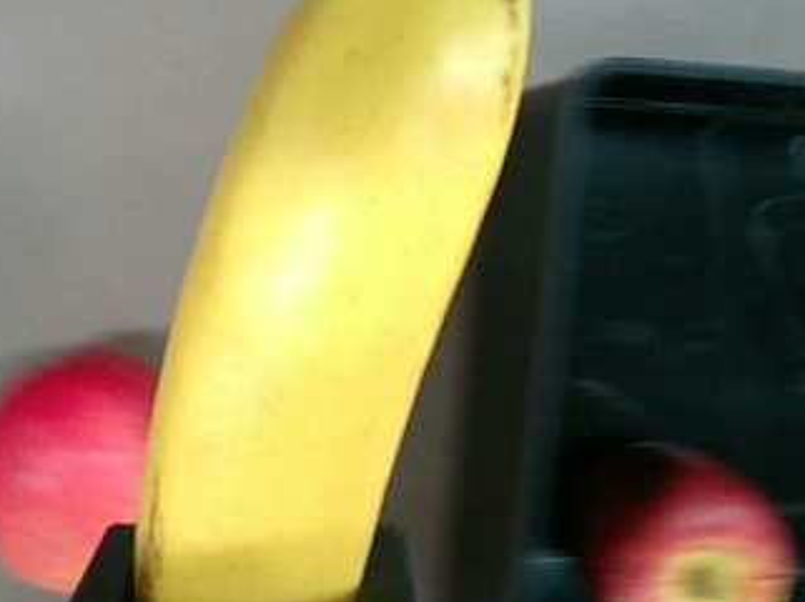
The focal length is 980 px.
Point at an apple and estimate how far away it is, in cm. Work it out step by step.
Position in the image: (48, 467)
Edges: (34, 582), (68, 354)
Apparent size = √((68 - 34)² + (582 - 354)²) = 231 px
Real size ≈ 7.3 cm
Distance from the camera = focal length × real size / apparent size = 980 × 7.3 / 231 = 31.0 cm
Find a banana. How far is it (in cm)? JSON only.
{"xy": [357, 179], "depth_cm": 11.8}
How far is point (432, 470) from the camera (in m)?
0.38
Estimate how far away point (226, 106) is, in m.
0.35
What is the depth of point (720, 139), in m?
0.37
